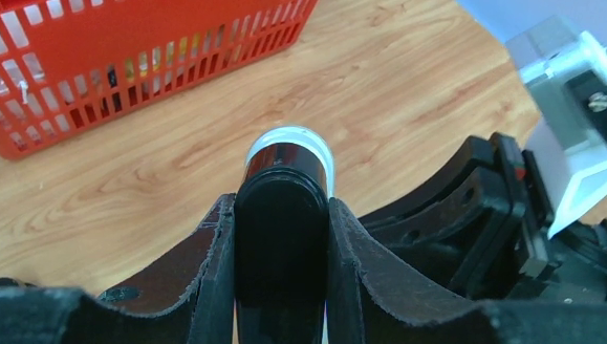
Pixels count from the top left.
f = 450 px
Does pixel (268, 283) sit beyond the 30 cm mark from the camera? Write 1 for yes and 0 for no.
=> 0
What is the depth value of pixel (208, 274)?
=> 8.5 cm
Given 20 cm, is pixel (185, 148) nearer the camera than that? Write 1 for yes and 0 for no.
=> 0
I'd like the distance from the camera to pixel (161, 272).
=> 8.5 cm
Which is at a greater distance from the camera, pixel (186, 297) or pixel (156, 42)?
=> pixel (156, 42)
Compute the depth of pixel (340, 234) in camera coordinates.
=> 11.0 cm
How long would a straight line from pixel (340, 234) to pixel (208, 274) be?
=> 3.7 cm
